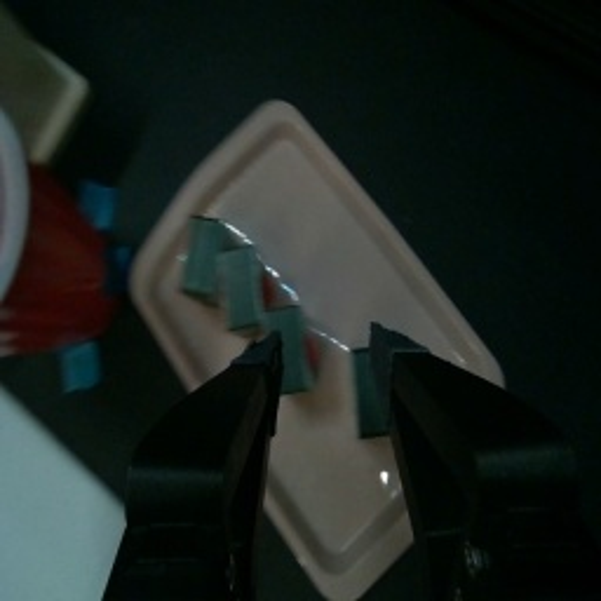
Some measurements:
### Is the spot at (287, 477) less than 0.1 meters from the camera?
no

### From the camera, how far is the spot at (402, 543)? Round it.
approx. 0.21 meters

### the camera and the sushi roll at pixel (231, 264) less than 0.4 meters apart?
yes

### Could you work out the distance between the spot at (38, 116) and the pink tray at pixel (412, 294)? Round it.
approx. 0.28 meters

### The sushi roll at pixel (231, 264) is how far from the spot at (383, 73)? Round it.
approx. 0.15 meters

